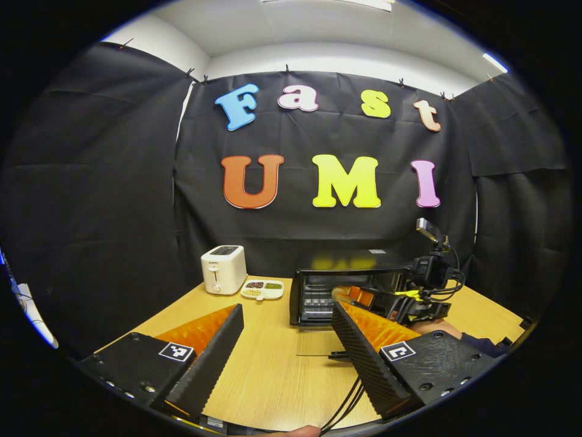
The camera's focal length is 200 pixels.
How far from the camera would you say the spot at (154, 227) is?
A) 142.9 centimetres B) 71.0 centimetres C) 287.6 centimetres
B) 71.0 centimetres
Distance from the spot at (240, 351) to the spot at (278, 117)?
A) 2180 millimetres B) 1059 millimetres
B) 1059 millimetres
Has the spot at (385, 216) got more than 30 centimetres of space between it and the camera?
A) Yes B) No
A) Yes
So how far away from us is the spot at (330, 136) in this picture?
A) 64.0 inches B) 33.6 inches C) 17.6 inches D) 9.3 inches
B) 33.6 inches
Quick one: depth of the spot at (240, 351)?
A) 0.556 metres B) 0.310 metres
B) 0.310 metres
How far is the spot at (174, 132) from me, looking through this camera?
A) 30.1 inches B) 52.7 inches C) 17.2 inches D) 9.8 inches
A) 30.1 inches
